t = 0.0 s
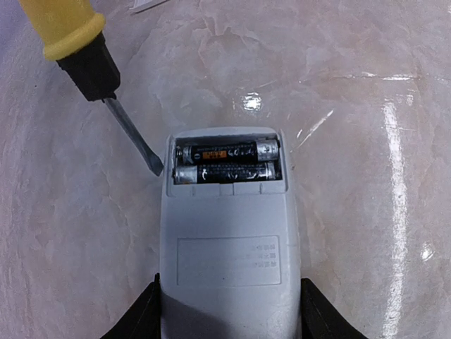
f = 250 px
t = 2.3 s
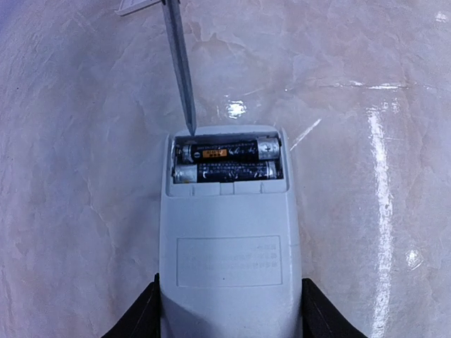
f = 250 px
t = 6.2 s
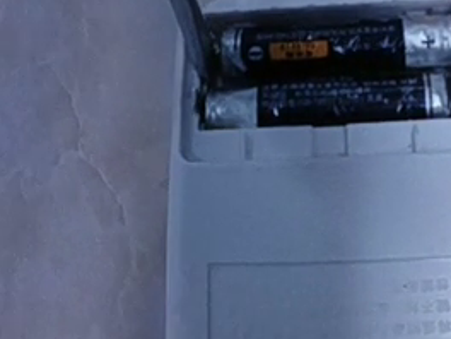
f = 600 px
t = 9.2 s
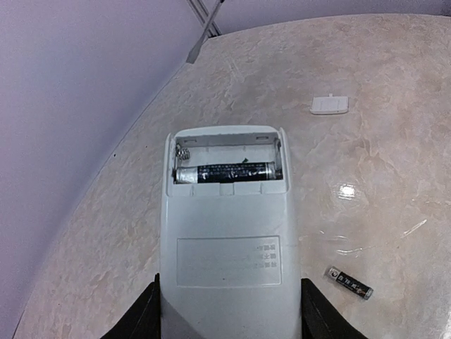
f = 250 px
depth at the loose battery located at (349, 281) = 7 inches.
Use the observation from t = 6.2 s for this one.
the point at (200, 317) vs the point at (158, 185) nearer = The point at (200, 317).
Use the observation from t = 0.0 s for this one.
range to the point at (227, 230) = 4 inches.
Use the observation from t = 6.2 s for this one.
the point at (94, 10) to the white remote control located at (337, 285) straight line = 4 inches.
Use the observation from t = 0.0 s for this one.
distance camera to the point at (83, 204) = 6 inches.
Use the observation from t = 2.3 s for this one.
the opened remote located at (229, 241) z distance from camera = 3 inches.
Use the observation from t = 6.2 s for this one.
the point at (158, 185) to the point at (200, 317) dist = 2 inches.
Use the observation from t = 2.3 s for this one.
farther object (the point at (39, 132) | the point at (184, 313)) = The point at (39, 132).
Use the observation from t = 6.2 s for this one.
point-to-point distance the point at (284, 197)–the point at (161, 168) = 2 inches.
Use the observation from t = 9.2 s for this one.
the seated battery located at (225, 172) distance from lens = 4 inches.
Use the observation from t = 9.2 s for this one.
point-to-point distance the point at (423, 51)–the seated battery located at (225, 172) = 16 inches.
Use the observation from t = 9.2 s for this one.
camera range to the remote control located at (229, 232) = 4 inches.
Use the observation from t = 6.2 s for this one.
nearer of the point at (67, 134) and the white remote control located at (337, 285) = The white remote control located at (337, 285).
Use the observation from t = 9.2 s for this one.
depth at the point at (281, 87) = 15 inches.
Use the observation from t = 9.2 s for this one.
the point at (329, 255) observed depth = 8 inches.
